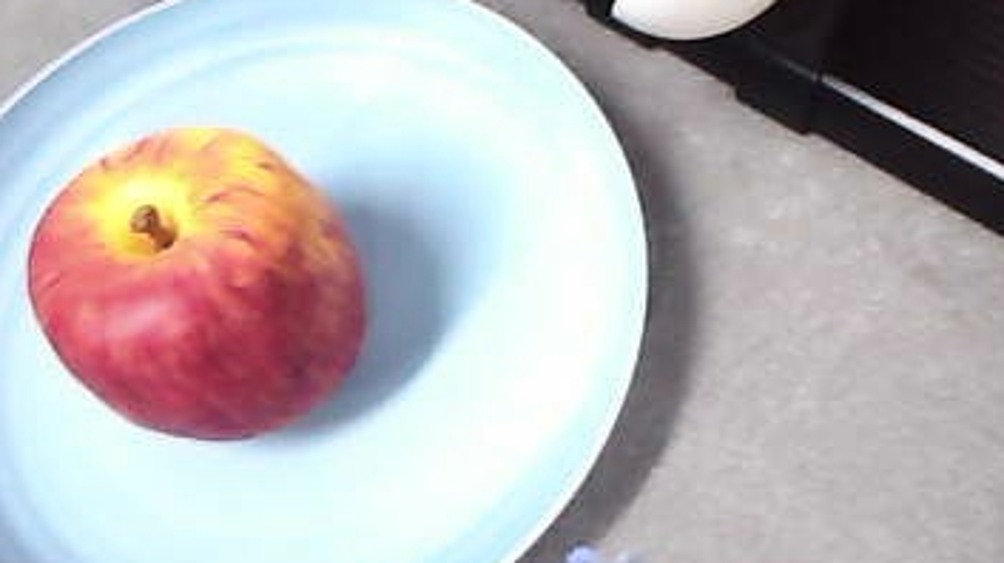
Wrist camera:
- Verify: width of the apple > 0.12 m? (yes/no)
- No
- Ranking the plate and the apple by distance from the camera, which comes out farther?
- The plate
